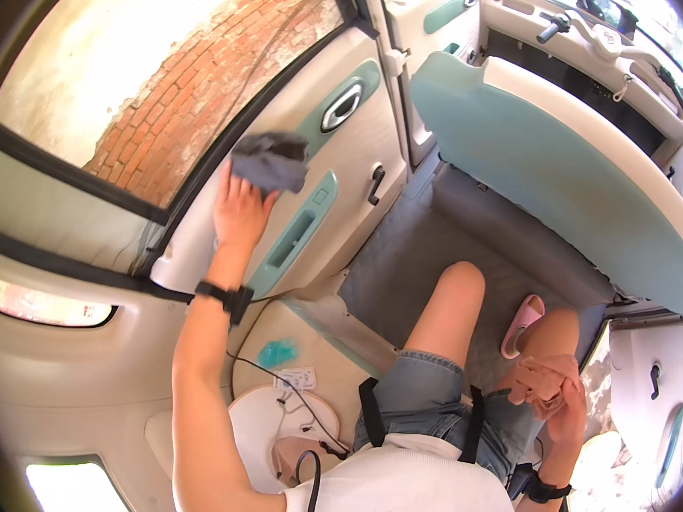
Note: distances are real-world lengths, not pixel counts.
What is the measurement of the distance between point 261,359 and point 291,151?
479mm

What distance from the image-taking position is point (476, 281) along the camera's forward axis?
1.560 ft

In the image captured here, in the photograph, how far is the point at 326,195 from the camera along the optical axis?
55.4 cm

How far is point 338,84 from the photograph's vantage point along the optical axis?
0.41m

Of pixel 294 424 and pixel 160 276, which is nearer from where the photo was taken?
pixel 160 276

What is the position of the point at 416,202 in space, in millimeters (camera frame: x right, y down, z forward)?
(299, -214, 1011)

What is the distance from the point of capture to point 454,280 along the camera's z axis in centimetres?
48.6

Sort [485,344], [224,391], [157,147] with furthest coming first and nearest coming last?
[157,147], [485,344], [224,391]

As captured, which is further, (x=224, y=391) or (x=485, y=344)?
(x=485, y=344)

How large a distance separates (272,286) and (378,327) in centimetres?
54.3

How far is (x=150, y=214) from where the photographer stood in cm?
31.7

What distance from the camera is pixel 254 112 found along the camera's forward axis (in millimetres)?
357

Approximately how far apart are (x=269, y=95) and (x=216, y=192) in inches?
6.96

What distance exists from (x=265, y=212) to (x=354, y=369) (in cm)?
40.0

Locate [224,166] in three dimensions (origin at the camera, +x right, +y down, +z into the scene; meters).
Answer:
(-0.175, -0.131, 0.347)

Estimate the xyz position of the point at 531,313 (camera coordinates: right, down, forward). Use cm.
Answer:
(66.3, 20.6, 73.3)

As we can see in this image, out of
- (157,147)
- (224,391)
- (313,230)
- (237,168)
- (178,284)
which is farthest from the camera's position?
(157,147)

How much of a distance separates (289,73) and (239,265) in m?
0.32

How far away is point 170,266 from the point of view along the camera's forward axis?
1.212 ft

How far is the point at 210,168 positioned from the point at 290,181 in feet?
0.43

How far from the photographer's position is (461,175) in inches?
29.13

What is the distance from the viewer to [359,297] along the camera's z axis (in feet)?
3.30

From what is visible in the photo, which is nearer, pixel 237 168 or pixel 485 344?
pixel 237 168
